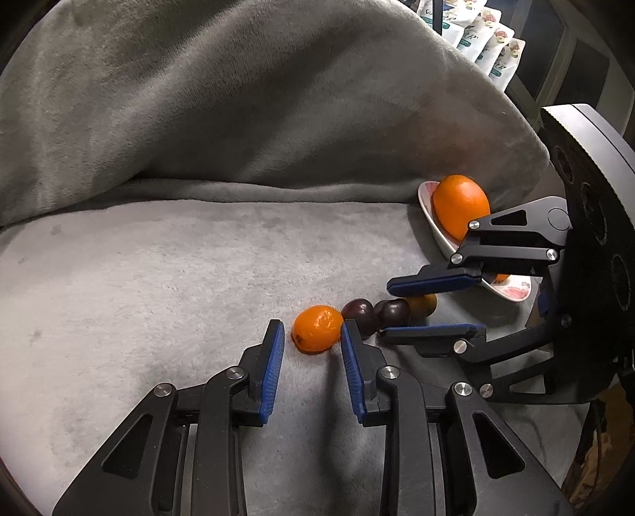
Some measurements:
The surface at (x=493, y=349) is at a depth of 8.8 cm.
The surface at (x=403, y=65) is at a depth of 13.4 cm.
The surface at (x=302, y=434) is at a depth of 9.7 cm.
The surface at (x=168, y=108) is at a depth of 10.7 cm.
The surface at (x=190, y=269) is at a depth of 13.5 cm.
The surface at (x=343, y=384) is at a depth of 12.0 cm.
